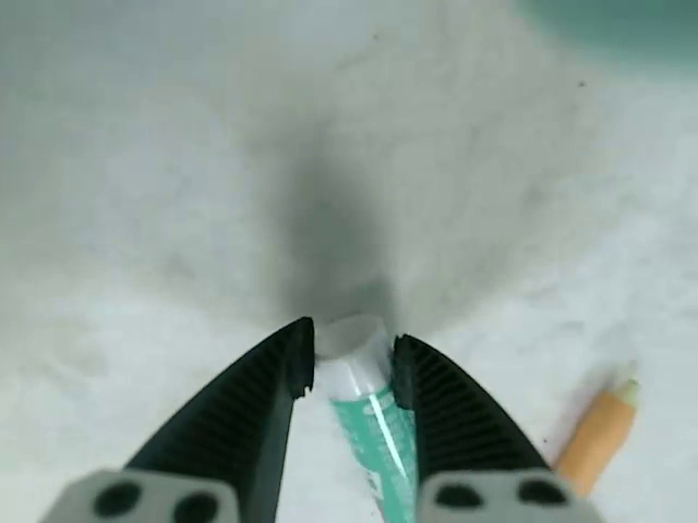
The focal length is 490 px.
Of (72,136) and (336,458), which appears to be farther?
(336,458)

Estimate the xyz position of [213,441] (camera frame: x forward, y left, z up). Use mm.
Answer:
(89, 27, -33)

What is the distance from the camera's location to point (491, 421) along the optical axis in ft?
0.315

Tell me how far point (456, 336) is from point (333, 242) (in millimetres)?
53

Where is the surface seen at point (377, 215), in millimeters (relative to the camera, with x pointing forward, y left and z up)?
(144, -5, 14)

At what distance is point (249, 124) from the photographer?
130mm

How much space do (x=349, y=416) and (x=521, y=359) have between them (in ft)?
0.228

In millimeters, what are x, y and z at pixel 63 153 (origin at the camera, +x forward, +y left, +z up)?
(128, 77, 28)

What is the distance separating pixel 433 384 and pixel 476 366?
0.066 metres

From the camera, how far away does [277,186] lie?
0.451ft

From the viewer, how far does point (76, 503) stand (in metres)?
0.071

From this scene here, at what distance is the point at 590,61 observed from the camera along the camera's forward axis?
13.5 cm

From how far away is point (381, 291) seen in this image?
0.154 metres

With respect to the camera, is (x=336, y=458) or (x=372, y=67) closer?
(x=372, y=67)

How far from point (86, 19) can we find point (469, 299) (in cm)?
12.9

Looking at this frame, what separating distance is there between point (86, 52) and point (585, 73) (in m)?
0.129

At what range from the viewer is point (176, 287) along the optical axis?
14.5 cm

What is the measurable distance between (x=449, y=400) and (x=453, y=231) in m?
0.061

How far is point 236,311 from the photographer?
0.493 feet

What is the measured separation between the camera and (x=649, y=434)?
0.189 metres
